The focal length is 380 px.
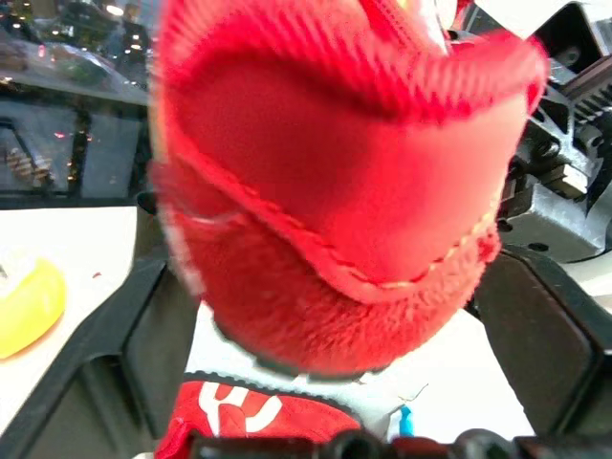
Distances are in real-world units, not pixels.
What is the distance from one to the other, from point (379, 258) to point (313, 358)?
22 millimetres

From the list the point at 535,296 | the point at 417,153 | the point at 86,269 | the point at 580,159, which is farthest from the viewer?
the point at 86,269

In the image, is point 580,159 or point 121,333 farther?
point 580,159

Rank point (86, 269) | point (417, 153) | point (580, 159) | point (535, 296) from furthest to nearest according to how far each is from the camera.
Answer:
point (86, 269), point (580, 159), point (535, 296), point (417, 153)

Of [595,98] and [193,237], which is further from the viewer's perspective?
[595,98]

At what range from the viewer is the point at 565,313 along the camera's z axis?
0.222ft

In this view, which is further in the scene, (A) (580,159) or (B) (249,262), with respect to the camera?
(A) (580,159)

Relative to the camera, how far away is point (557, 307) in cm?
6.9

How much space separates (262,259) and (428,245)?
0.028 metres

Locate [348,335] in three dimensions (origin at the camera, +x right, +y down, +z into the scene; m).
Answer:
(0.007, 0.018, 0.065)

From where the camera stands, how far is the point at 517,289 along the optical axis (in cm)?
8.1

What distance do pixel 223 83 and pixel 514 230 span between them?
0.315 ft

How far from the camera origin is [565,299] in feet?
0.228

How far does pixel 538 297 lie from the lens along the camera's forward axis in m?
0.074

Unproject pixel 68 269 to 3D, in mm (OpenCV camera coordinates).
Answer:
(-243, 39, 382)

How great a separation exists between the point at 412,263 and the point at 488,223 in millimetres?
17

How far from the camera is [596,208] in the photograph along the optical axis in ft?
0.371

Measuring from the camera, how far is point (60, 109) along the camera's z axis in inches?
32.07

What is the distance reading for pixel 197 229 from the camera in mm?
63

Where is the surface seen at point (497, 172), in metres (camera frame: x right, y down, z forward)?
(0.032, -0.010, 0.063)

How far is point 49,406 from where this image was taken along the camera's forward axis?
54 millimetres

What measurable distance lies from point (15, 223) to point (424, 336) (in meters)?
0.490

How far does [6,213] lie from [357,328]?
50.7 centimetres
